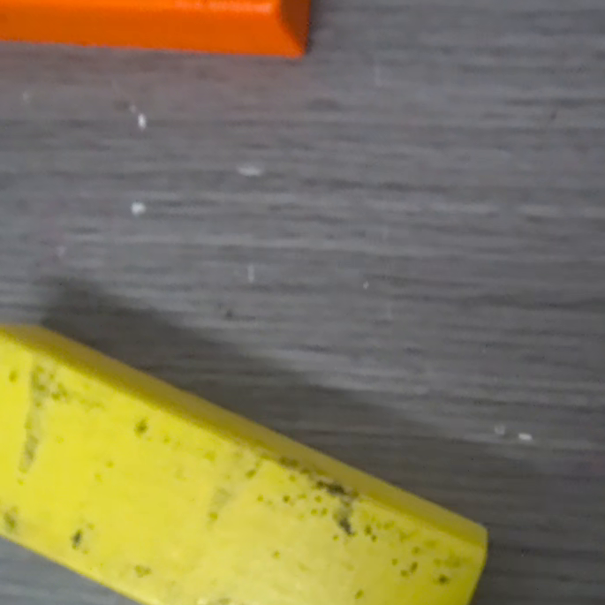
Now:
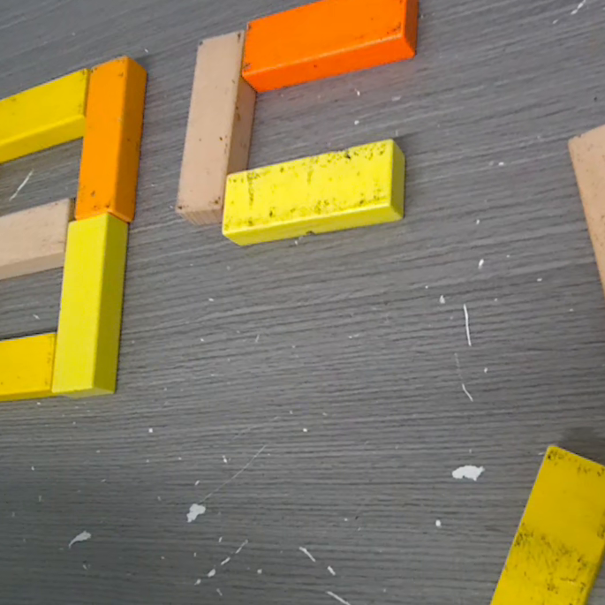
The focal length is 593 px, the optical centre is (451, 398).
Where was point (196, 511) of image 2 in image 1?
out of view
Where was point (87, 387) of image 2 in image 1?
out of view
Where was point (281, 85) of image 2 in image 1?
out of view
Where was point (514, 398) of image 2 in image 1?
out of view
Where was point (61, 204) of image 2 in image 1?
out of view
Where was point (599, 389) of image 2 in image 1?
out of view
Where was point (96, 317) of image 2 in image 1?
out of view
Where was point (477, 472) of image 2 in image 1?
out of view
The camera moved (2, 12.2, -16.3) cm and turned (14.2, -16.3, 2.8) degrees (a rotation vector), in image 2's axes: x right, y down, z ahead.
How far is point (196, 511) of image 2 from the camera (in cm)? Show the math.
Match in image 1: out of view, so can't triangulate
Depth by eye ≈ 28.8 cm
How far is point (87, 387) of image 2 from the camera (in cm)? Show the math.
Match in image 1: out of view, so can't triangulate
Depth by eye ≈ 30.7 cm
